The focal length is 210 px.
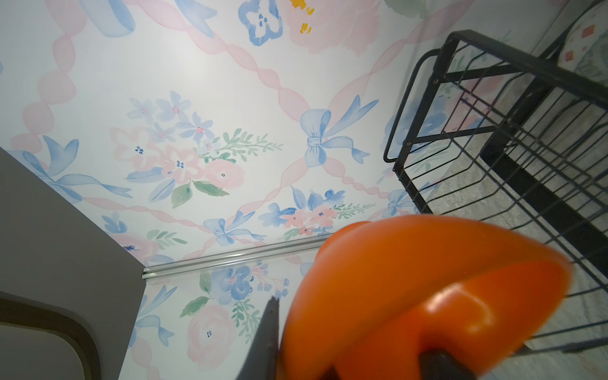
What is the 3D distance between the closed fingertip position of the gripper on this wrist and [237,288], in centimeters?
66.4

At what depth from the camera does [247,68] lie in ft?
1.111

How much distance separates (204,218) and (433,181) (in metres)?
0.668

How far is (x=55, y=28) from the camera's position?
273 mm

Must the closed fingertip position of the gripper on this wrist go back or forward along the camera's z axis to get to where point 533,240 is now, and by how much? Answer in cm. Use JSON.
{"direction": "back", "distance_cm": 3.2}

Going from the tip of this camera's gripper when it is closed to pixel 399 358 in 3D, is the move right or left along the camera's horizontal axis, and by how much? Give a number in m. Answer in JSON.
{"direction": "right", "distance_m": 0.059}

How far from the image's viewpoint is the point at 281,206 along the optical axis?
60.8 cm

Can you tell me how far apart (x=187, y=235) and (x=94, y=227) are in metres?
0.218

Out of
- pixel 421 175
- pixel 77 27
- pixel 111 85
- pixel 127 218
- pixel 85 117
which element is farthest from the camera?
pixel 421 175

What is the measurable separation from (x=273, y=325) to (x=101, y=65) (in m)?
0.415

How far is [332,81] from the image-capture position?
0.372 metres

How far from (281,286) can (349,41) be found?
0.629 metres

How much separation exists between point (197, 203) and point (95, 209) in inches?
9.18

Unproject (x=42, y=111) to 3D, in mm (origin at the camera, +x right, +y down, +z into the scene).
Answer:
(-395, -121, 343)

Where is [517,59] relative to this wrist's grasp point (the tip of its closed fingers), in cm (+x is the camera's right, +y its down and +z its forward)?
(20.0, -15.7, 8.9)

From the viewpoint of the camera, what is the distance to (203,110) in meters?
0.378

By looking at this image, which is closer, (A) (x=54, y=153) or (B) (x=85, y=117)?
(B) (x=85, y=117)

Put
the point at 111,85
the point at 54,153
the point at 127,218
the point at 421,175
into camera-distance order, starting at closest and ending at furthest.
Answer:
the point at 111,85 < the point at 54,153 < the point at 127,218 < the point at 421,175

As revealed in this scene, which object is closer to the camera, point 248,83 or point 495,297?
point 495,297

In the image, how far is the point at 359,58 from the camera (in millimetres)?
350

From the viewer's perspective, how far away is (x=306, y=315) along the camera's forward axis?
64 mm

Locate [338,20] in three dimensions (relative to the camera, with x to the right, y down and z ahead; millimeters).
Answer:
(75, -232, 309)

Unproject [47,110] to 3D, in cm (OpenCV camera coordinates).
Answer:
(-38.7, -12.1, 34.2)

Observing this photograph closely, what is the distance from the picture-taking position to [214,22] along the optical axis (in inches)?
11.48

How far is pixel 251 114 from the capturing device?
39.5cm

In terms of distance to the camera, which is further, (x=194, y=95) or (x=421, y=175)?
(x=421, y=175)

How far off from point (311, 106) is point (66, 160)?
480 millimetres
